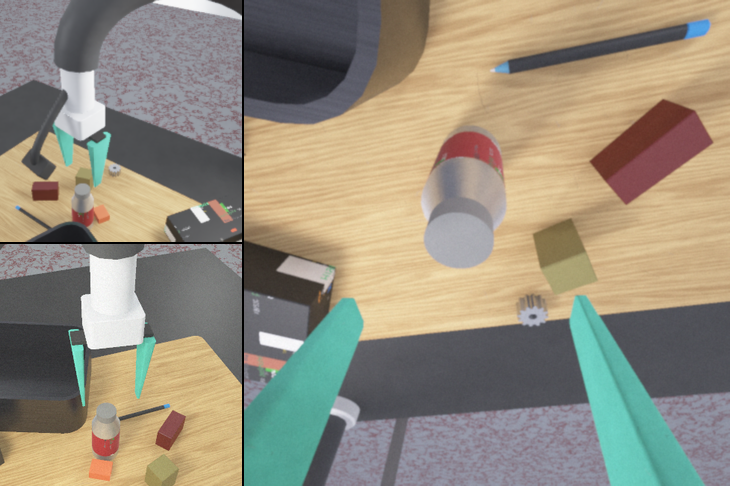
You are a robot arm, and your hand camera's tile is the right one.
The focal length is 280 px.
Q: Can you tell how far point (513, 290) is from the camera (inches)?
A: 11.2 inches.
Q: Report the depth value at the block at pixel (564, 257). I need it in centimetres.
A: 20.1 centimetres.
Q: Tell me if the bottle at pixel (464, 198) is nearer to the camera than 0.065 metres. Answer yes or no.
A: No.
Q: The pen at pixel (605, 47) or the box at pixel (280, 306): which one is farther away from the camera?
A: The box.
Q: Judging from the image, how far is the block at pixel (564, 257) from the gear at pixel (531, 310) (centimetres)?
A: 9.5 centimetres.
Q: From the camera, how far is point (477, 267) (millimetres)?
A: 265 millimetres.
